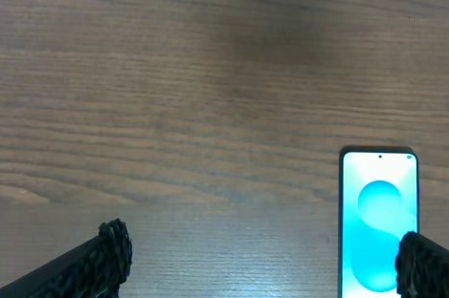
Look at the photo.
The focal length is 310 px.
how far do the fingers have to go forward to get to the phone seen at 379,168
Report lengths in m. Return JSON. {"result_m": 0.180}
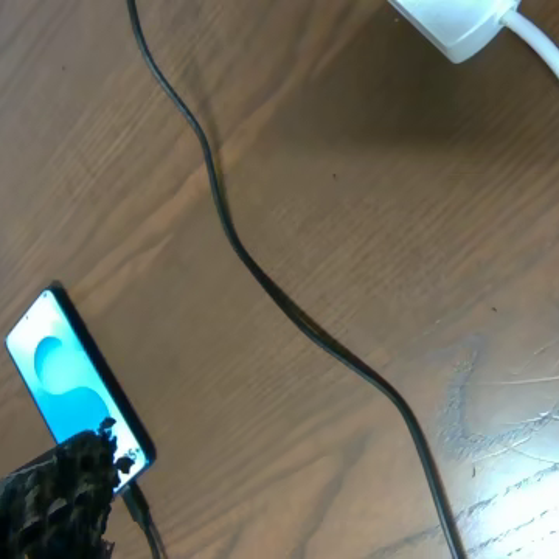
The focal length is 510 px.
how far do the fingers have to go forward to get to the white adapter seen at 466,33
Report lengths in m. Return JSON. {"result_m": 0.200}
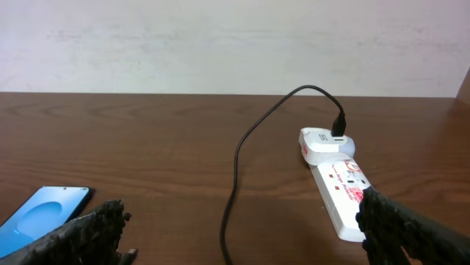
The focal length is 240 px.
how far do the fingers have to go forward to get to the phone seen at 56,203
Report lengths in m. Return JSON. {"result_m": 0.157}
